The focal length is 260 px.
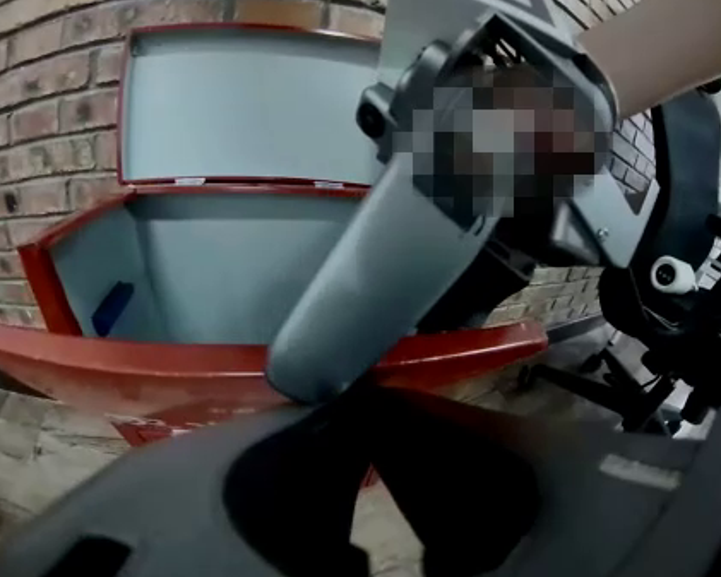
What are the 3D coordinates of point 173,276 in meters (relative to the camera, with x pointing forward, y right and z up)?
(0.312, -0.257, 0.013)

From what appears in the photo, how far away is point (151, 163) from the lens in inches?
10.53

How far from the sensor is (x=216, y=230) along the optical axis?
0.980ft

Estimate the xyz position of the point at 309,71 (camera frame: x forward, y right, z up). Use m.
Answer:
(0.262, -0.067, 0.277)

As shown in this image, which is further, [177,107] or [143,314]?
[143,314]

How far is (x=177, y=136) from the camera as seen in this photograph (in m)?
0.261

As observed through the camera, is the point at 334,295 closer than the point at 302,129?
Yes

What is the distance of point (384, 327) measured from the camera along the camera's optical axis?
82 mm

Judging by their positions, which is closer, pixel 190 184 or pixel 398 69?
pixel 398 69

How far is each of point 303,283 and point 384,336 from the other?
30.4 centimetres

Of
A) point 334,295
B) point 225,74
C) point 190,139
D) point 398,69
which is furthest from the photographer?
point 190,139

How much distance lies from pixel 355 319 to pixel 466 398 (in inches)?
29.47

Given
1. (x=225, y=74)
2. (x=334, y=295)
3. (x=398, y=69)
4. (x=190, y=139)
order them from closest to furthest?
(x=334, y=295), (x=398, y=69), (x=225, y=74), (x=190, y=139)

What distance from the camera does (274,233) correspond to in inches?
12.71

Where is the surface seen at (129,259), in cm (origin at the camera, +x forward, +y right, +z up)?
(25.0, -28.0, 3.0)

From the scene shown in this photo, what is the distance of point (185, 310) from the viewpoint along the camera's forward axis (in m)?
0.344

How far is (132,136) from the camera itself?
0.239 m

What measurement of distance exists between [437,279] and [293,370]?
56mm

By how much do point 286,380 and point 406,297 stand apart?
2.00 inches

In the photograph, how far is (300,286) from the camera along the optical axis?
374 millimetres

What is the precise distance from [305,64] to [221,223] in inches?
9.17

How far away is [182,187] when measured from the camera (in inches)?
9.47

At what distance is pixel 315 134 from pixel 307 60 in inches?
3.89
